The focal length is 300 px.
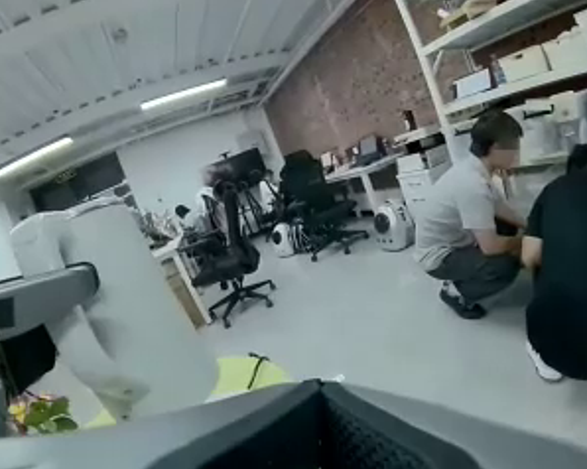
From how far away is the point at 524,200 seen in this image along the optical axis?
67.06 inches

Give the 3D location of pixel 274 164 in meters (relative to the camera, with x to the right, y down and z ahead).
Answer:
(-0.353, -1.289, 5.423)

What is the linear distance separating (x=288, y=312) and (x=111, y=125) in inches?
157.81

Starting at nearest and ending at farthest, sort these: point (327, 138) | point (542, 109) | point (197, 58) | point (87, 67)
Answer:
1. point (542, 109)
2. point (87, 67)
3. point (197, 58)
4. point (327, 138)

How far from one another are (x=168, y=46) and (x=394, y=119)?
8.653ft

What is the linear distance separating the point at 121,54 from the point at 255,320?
303.7 centimetres

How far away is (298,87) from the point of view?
14.203 ft

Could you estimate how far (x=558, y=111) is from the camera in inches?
39.78

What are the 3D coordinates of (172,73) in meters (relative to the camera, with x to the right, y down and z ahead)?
(-1.651, -2.144, 3.637)

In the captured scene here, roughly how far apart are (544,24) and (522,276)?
1590 mm

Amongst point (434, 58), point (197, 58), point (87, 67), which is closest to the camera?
point (434, 58)

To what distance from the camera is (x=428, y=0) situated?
76.08 inches

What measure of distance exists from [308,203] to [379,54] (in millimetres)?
1714

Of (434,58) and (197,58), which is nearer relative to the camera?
(434,58)

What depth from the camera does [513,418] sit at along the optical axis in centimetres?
71.2

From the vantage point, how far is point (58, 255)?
201mm

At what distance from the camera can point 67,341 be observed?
189mm

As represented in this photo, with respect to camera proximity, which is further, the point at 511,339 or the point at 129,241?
the point at 511,339

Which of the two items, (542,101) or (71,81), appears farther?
(71,81)

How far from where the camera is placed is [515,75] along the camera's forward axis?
1214 millimetres

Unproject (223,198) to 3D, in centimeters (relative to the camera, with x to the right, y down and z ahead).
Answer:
(-55.8, -29.0, 234.9)

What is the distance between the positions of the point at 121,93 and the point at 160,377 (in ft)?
14.548

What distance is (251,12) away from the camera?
9.496ft
